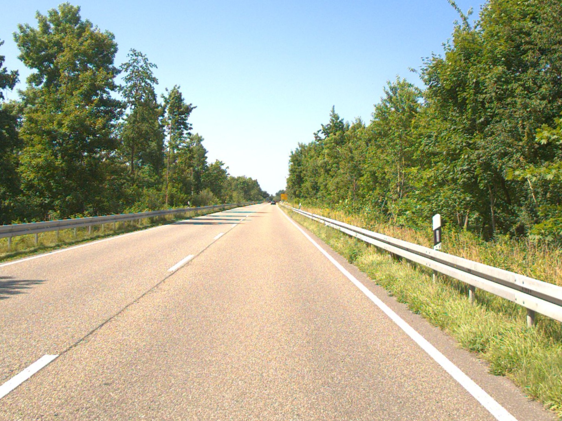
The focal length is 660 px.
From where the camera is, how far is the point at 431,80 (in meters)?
23.5

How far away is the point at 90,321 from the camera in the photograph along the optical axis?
27.2 feet

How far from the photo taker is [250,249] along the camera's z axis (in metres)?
20.4

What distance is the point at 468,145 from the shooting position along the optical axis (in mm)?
22974

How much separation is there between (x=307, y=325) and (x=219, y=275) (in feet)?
17.8

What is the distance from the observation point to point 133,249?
773 inches

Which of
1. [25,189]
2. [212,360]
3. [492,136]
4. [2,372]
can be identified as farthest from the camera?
[25,189]

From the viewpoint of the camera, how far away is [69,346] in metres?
6.88

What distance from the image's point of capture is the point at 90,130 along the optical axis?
38468mm

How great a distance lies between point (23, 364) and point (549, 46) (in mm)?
18545

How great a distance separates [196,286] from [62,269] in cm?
397

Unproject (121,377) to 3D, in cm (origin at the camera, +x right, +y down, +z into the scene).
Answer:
(-138, 138, 570)

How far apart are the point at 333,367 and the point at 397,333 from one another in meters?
1.83

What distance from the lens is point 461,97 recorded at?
21.6 meters

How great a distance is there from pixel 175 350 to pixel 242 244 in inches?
622

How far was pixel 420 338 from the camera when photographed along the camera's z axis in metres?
7.43

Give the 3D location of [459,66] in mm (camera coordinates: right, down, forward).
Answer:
(6014, -4600, 22058)

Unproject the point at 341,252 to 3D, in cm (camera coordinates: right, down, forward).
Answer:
(178, 118, 1940)

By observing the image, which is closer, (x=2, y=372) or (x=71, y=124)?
(x=2, y=372)

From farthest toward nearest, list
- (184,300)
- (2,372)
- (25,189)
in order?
(25,189), (184,300), (2,372)

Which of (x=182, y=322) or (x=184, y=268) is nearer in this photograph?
(x=182, y=322)

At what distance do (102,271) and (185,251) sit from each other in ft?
17.9

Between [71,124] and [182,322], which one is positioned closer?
[182,322]
